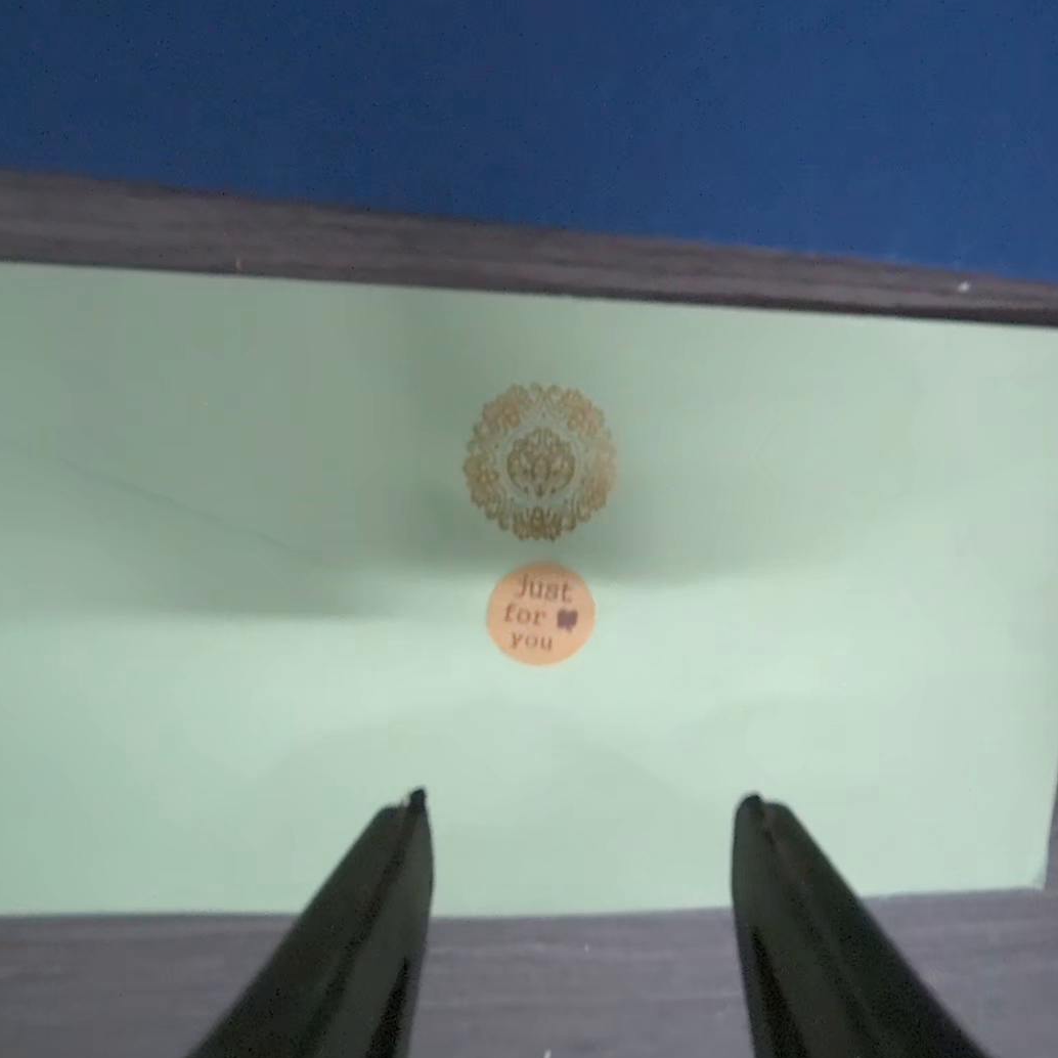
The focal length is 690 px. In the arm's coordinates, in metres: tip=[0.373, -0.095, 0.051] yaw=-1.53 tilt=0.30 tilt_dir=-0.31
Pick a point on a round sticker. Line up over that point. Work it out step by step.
Round sticker: at (541, 604)
Where the gripper would land: (545, 713)
Error right in the image ≈ -0.001 m
Error up in the image ≈ 0.021 m
Image right, in the arm's axes = (cos(yaw), sin(yaw)) = (cos(-1.53), sin(-1.53)) = (0.041, -0.999)
Image up, in the arm's axes = (-sin(yaw), cos(yaw)) = (0.999, 0.041)
Move = error right * image right + error up * image up = -0.001 * (0.041, -0.999) + 0.021 * (0.999, 0.041) = (0.021, 0.002) m
Goal = tip + move = (0.373, -0.095) + (0.021, 0.002) = (0.394, -0.093) m
Distance to move = sqrt(0.021^2 + 0.002^2) = 0.021 m
Lined up already (within 0.02 m)? 0.021 >= 0.02, so no
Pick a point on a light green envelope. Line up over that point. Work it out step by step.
Light green envelope: at (186, 553)
Where the gripper would land: (545, 713)
Error right in the image ≈ -0.062 m
Error up in the image ≈ 0.033 m
Image right, in the arm's axes = (cos(yaw), sin(yaw)) = (cos(-1.53), sin(-1.53)) = (0.041, -0.999)
Image up, in the arm's axes = (-sin(yaw), cos(yaw)) = (0.999, 0.041)
Move = error right * image right + error up * image up = -0.062 * (0.041, -0.999) + 0.033 * (0.999, 0.041) = (0.030, 0.063) m
Goal = tip + move = (0.373, -0.095) + (0.030, 0.063) = (0.403, -0.032) m
Distance to move = sqrt(0.030^2 + 0.063^2) = 0.070 m
Lined up already (within 0.02 m)? 0.070 >= 0.02, so no
